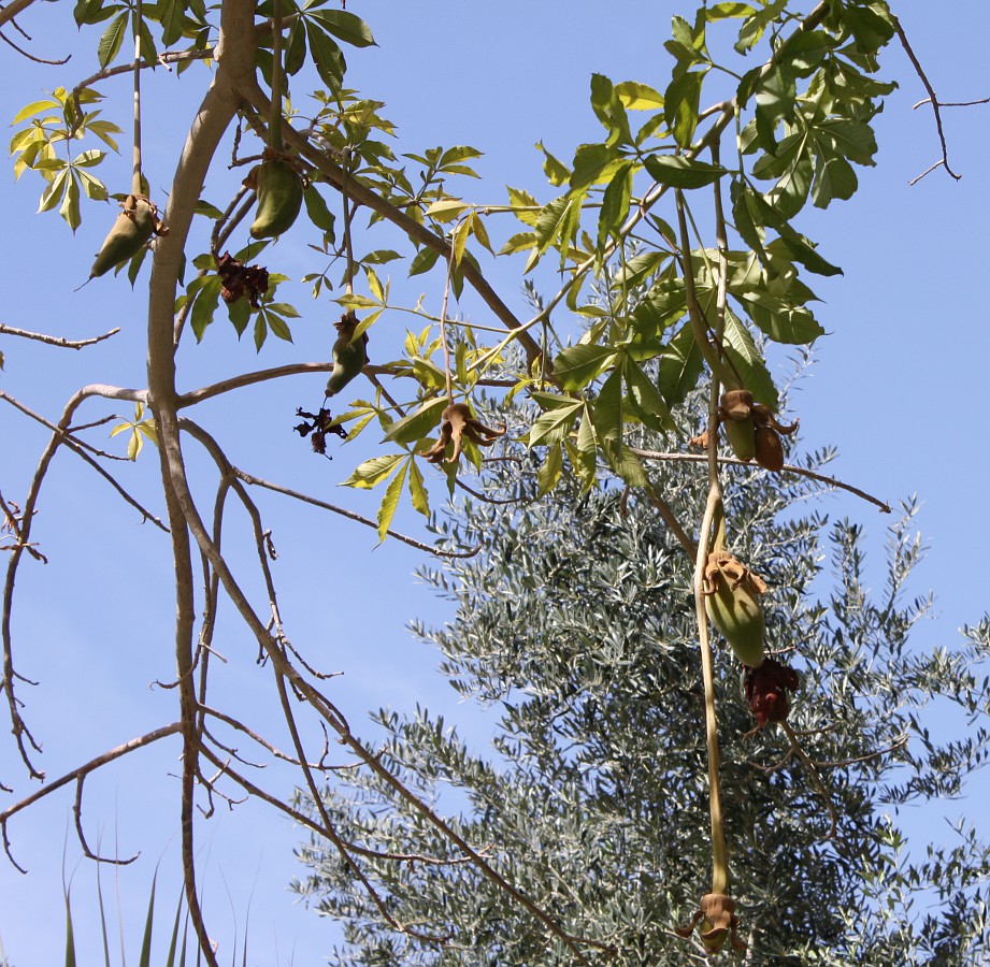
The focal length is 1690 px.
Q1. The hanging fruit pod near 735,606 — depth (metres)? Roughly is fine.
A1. 1.3 meters

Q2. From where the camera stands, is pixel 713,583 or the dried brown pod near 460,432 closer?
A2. pixel 713,583

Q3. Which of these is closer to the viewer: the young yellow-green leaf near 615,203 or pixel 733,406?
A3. pixel 733,406

